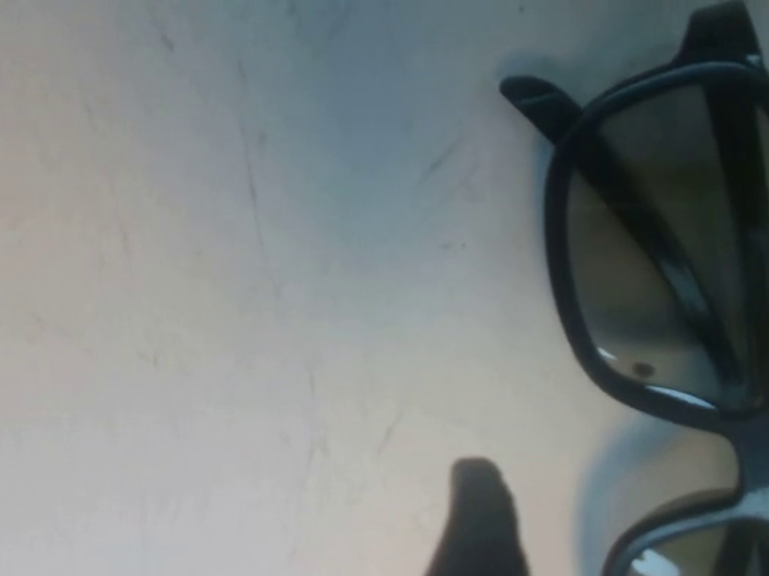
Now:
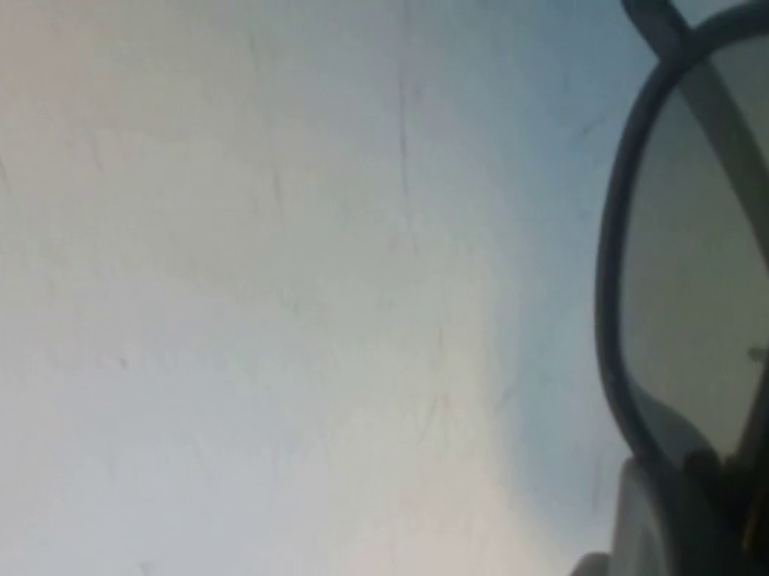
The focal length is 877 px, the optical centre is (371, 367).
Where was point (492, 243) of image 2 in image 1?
[352, 282]
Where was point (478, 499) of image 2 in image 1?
[368, 547]
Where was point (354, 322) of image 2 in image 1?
[221, 373]
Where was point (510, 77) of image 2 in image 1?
[349, 117]
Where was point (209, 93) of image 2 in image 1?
[48, 152]
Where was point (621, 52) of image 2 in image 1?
[456, 86]
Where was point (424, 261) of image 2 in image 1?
[286, 306]
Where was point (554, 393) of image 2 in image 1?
[433, 430]
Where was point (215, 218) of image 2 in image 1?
[66, 277]
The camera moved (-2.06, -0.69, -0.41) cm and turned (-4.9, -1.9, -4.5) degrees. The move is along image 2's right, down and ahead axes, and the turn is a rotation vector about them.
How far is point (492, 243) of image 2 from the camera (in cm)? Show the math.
Same point in image 1: (352, 282)
Lens distortion: small
With the camera's turn undone = (352, 282) rotated by (4.9, 1.9, 4.5) degrees = (391, 205)
Shift in x = 391 - 492 = -101 px
Pixels from centre = 391 - 371 = 20 px
Depth = (focal length * move right - pixels from centre * move ahead) / shift = (877 * (-2.06) - 20 * (-0.41)) / (-101) = (-1806.62 - (-8.2)) / (-101) = -1798.42 / (-101) = 17.8 cm
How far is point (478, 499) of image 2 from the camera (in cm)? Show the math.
Same point in image 1: (368, 547)
Lens distortion: small
With the camera's turn undone = (368, 547) rotated by (4.9, 1.9, 4.5) degrees = (386, 470)
Shift in x = 386 - 478 = -92 px
Pixels from centre = 386 - 371 = 15 px
Depth = (focal length * move right - pixels from centre * move ahead) / shift = (877 * (-2.06) - 15 * (-0.41)) / (-92) = (-1806.62 - (-6.15)) / (-92) = -1800.47 / (-92) = 19.6 cm
